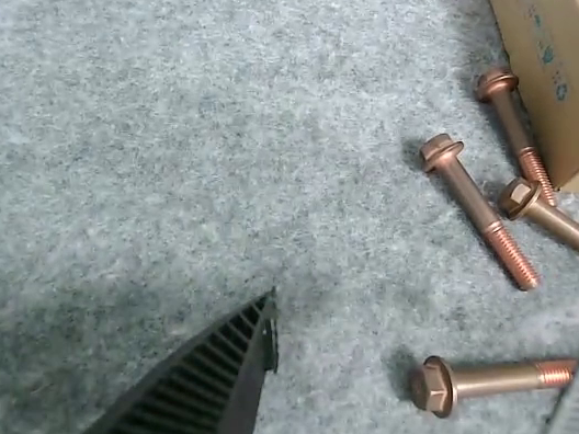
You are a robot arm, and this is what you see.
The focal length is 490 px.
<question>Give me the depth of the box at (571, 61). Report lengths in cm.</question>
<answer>Approximately 21.3 centimetres.</answer>
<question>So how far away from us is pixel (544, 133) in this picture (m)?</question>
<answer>Approximately 0.225 metres.</answer>
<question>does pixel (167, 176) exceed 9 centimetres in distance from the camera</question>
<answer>Yes.</answer>
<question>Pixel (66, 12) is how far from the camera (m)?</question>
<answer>Approximately 0.227 metres.</answer>
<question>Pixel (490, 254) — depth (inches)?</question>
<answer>Approximately 7.8 inches.</answer>
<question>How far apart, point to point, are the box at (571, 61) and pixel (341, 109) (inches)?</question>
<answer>Approximately 4.0 inches.</answer>
